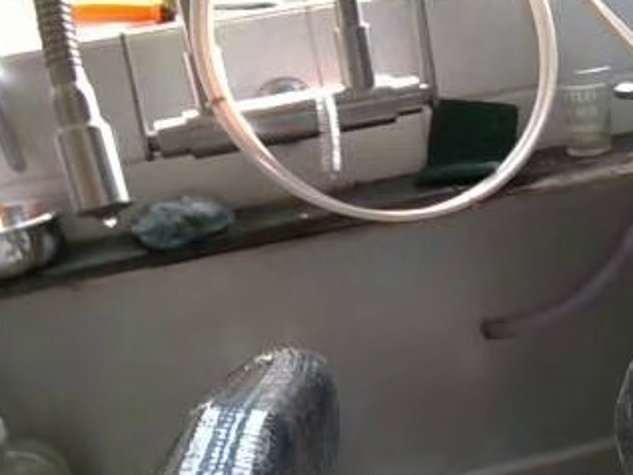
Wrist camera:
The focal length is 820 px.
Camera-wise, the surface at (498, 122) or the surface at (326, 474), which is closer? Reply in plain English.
Between the surface at (498, 122) and the surface at (326, 474), the one closer to the camera is the surface at (326, 474).
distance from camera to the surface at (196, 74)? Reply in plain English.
From the lens, the surface at (196, 74) is about 20.4 in away.
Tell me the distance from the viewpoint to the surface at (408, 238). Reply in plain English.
The z-distance from the camera to the surface at (408, 238) is 21.2 in.
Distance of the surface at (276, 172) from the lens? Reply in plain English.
Relative to the camera, the surface at (276, 172) sits at a depth of 19.9 in.
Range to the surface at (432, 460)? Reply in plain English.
From the viewpoint of this photo, the surface at (432, 460) is 22.9 in away.
